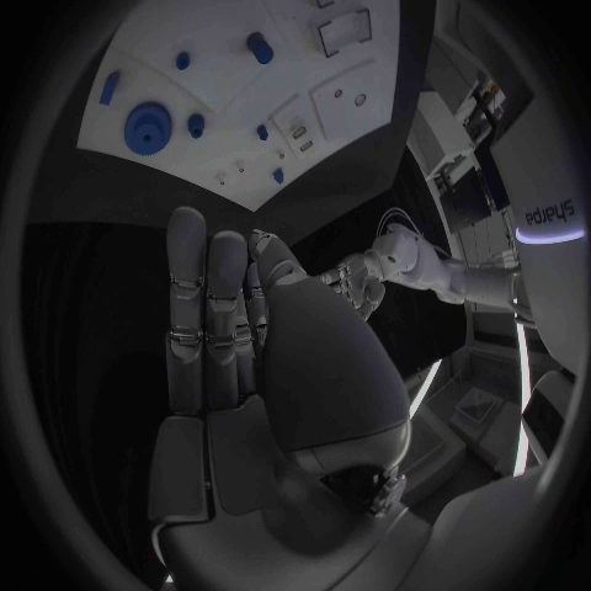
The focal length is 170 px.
how far away is pixel x=395, y=344 from the camera in this shot
Use inches. -> 43.2 inches
Quick check: how far is pixel x=319, y=208 from pixel x=309, y=196 (inches)? -> 4.3 inches
What's the camera's distance to pixel x=429, y=201 (inches)? -> 40.4 inches
From where this photo was taken, how far away is pixel x=309, y=196 (inches)? -> 18.0 inches
What's the camera's distance to pixel x=414, y=329 (inches)? -> 40.9 inches
From the camera's point of view, is pixel x=410, y=202 more than 100 inches away? -> no
Taking depth into account, what's the distance between pixel x=395, y=344 and pixel x=410, y=202 (inches)? -> 37.2 inches
Pixel x=198, y=164 or pixel x=319, y=208: which one is nearer the camera? -> pixel x=198, y=164
